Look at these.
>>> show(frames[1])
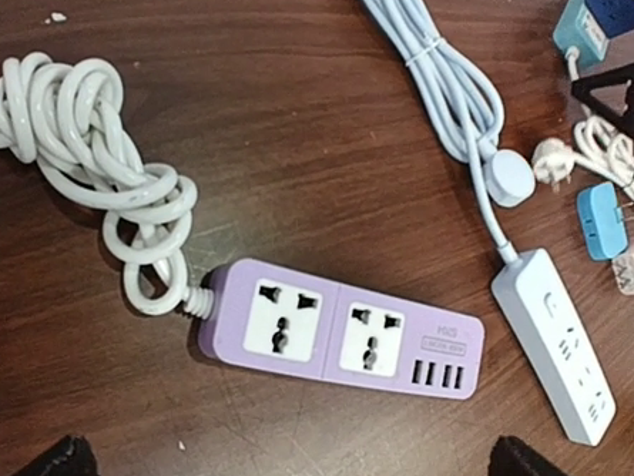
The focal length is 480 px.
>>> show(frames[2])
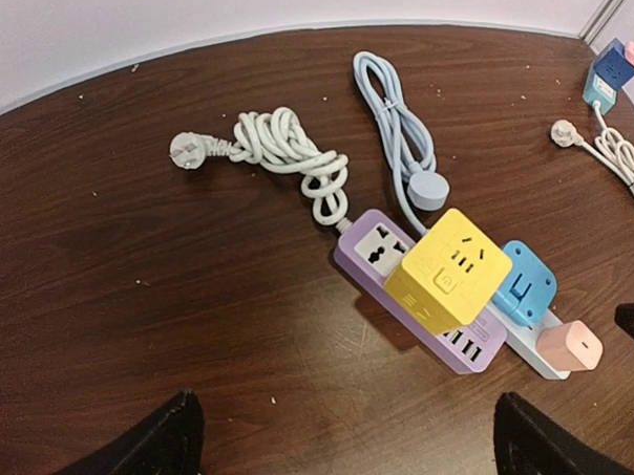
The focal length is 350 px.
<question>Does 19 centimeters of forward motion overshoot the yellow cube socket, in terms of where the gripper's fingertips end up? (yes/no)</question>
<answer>Yes.</answer>
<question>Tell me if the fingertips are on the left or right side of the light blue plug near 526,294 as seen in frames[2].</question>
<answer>Left.</answer>
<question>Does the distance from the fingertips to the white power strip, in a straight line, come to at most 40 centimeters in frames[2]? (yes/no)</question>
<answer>Yes.</answer>
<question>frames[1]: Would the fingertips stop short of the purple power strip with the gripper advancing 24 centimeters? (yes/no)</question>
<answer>No.</answer>
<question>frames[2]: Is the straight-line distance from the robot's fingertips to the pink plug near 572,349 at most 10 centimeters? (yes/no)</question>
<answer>No.</answer>
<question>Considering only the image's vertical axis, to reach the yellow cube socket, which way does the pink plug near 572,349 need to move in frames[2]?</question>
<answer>Up.</answer>
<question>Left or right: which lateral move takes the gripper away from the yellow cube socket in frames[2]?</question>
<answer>Left.</answer>
